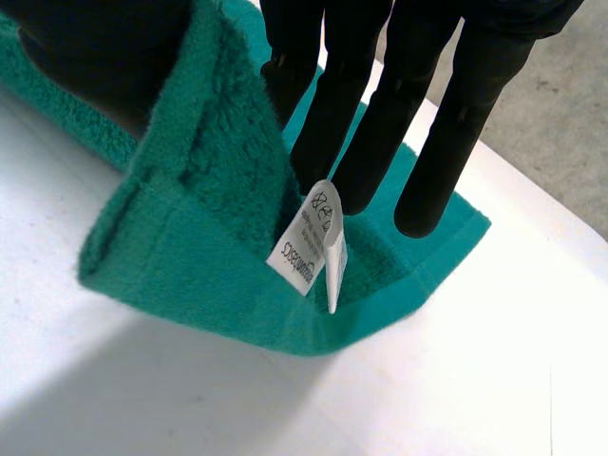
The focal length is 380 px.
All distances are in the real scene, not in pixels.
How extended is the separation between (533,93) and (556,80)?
0.096 feet

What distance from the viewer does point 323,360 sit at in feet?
0.62

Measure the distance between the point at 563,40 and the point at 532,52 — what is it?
0.115ft

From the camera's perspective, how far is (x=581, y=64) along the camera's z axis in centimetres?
48.2

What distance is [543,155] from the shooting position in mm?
545

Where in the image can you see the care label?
(309, 242)

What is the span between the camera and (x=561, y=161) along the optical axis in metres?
0.54

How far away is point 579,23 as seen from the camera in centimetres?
46.6

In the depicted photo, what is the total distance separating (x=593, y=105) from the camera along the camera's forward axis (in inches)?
19.43

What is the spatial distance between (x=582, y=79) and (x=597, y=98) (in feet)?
0.10

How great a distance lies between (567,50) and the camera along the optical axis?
48.3cm

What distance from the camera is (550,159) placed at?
0.54 meters

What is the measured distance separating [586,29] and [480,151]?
0.19m

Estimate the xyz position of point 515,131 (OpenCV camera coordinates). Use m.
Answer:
(0.319, -0.139, 0.551)

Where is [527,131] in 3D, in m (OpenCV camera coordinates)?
(0.332, -0.137, 0.543)
